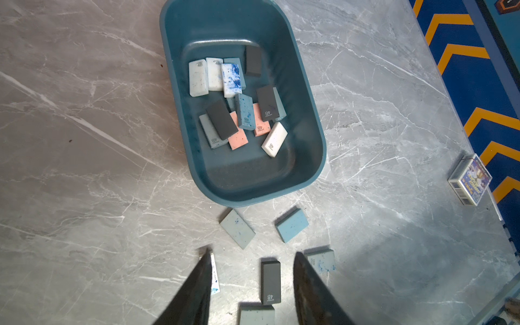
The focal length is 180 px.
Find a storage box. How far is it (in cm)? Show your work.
Position in the image: (315, 146)
Endpoints: (176, 110), (307, 79)
Size in pixels = √((307 − 176)² + (110 − 79)²) = 135 px
Actual size ≈ 16.3 cm
Distance = focal length × actual size ÷ size in pixels = 180 × 16.3 ÷ 135 = 21.7 cm
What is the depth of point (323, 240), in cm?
27.5
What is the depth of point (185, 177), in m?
0.238
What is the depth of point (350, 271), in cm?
27.8
